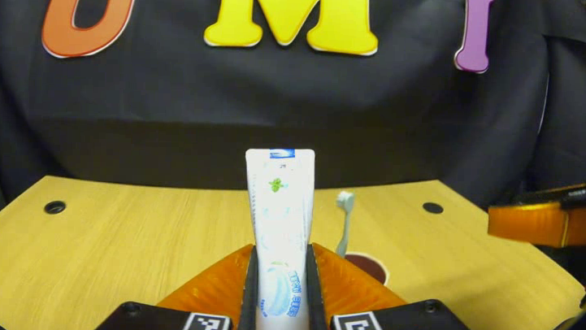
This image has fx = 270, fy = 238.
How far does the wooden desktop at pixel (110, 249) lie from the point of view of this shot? Its depth is about 294 mm.
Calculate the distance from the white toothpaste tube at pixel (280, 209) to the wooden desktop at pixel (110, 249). approx 324 mm
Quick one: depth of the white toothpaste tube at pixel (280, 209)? It's roughly 139 mm from the lens.
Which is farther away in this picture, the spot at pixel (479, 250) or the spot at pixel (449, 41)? The spot at pixel (449, 41) is deeper.
